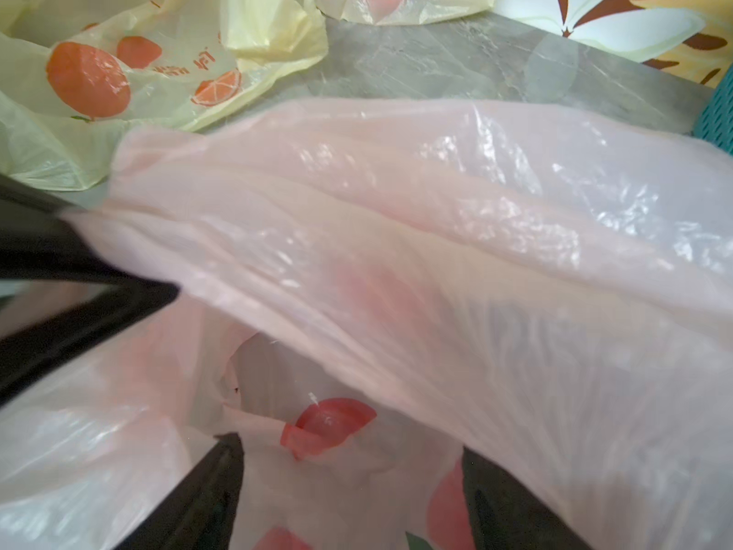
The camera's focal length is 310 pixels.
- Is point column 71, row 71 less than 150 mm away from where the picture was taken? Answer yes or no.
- no
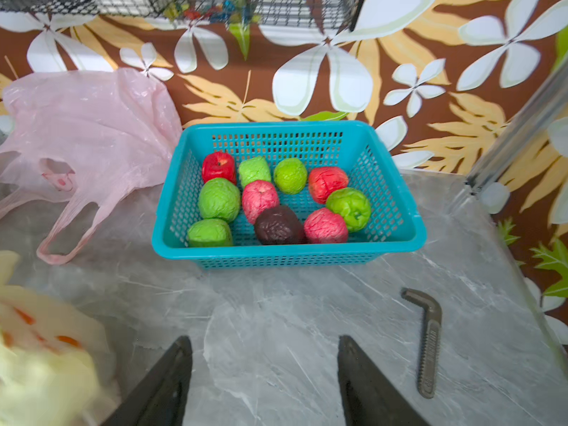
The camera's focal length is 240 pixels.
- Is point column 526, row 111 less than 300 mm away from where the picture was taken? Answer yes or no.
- no
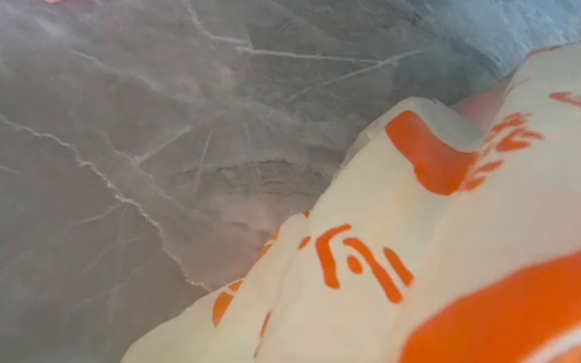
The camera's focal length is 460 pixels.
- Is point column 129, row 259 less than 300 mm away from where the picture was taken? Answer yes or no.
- yes
